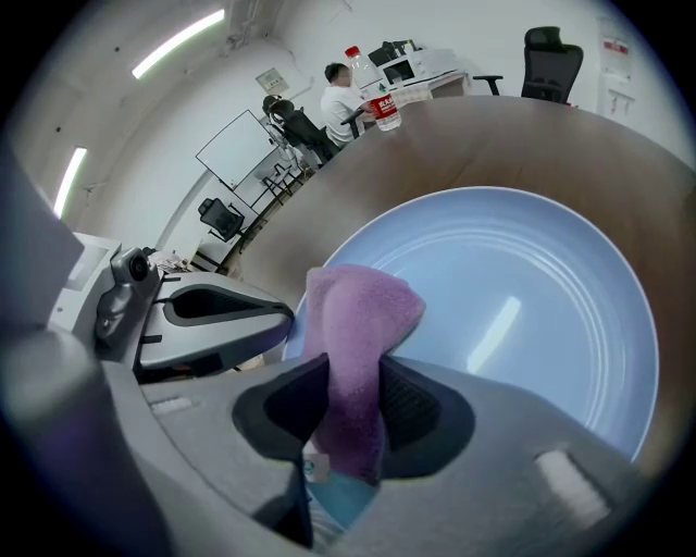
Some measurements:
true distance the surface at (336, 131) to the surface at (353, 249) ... 1.794 meters
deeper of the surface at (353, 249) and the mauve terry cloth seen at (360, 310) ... the surface at (353, 249)
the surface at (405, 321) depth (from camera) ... 0.102 meters
